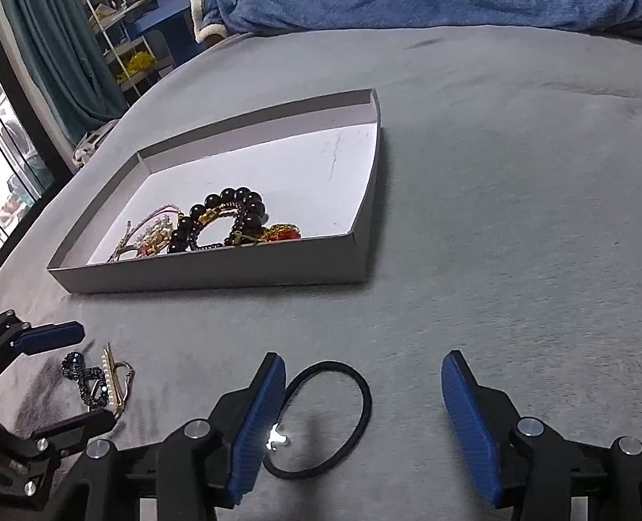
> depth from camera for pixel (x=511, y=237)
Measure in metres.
about 0.182 m
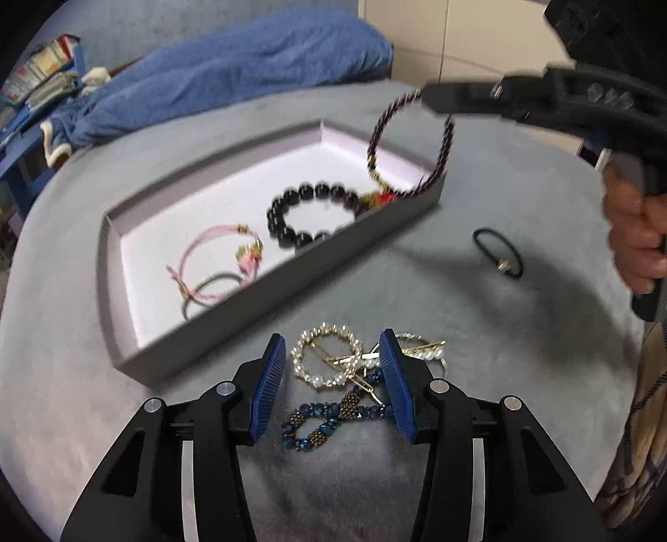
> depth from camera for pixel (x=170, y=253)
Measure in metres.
about 0.188 m
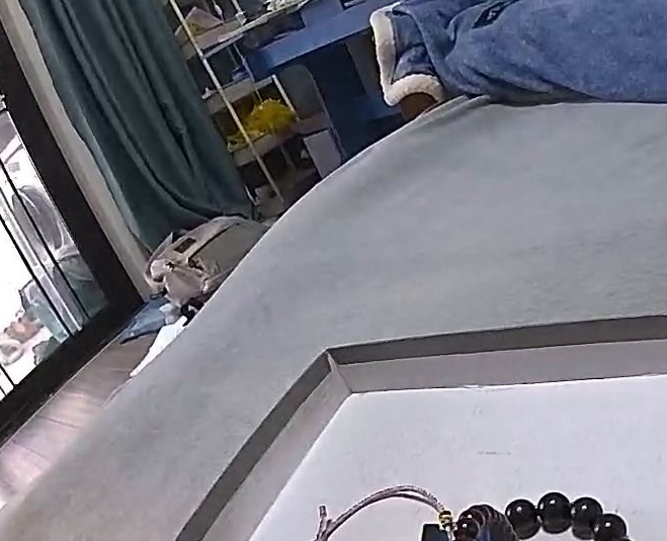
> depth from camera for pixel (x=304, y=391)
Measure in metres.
about 0.385 m
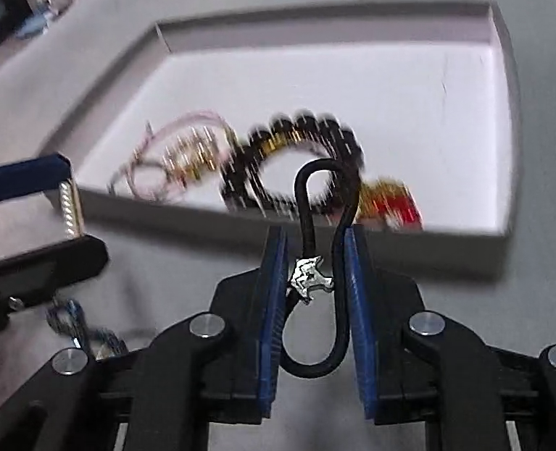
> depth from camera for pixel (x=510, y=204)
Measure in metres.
about 0.170 m
